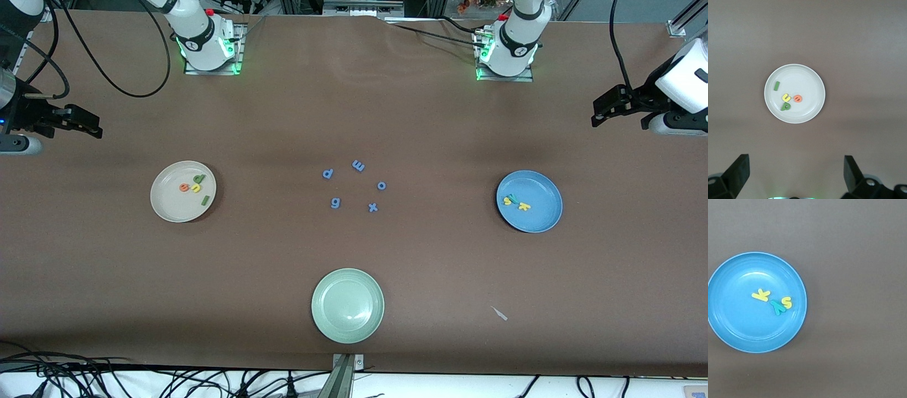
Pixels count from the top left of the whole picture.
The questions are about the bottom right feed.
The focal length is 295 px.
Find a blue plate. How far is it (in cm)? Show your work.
Pixel: (734, 314)
Opposite edges: (755, 252), (755, 352)
Span in pixels = 352 - 252 = 100 px
Real span ≈ 19.5 cm
Distance = focal length · real span / span in pixels = 295 · 19.5 / 100 = 57.5 cm
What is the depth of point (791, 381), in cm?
61.7
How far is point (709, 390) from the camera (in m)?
0.620
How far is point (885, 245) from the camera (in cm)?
57.2
